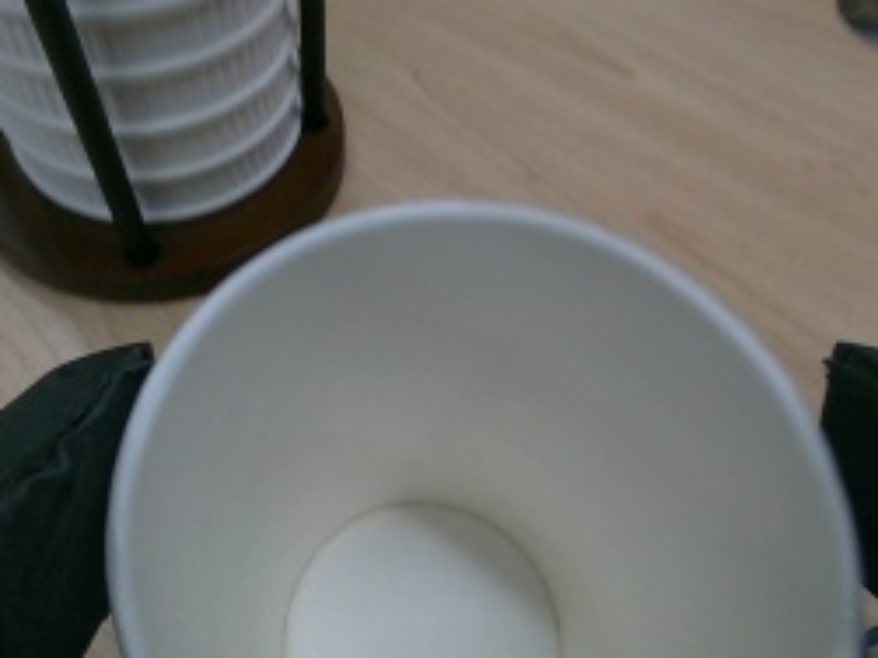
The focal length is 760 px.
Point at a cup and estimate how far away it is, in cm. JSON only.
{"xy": [477, 537], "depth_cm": 13.1}
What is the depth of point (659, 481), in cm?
9.5
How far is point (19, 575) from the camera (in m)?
0.06
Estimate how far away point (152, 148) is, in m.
0.17
